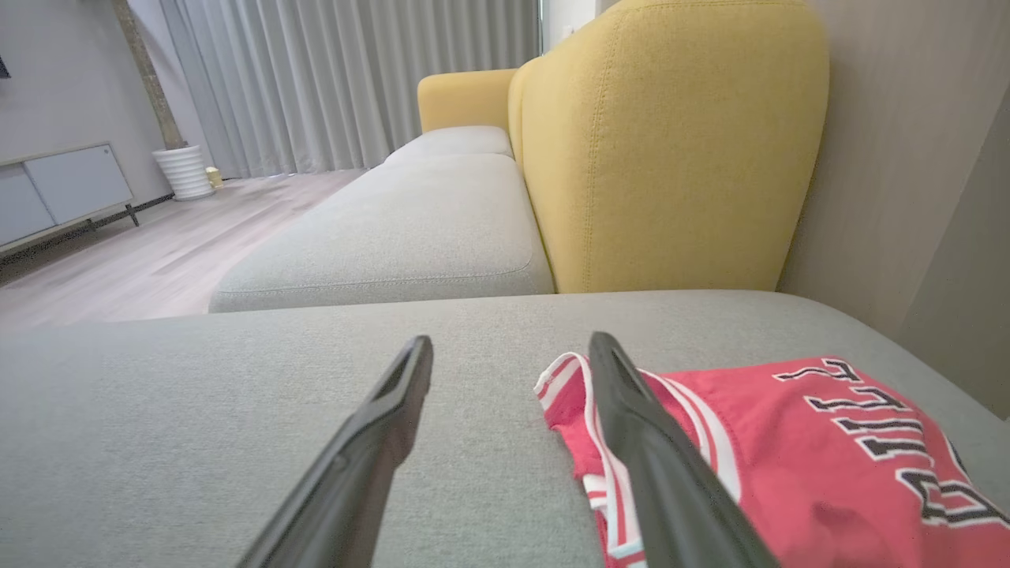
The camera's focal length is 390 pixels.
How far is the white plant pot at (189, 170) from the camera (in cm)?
273.0
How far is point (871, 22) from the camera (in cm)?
39.6
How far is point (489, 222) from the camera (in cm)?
73.4
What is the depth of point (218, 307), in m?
0.602
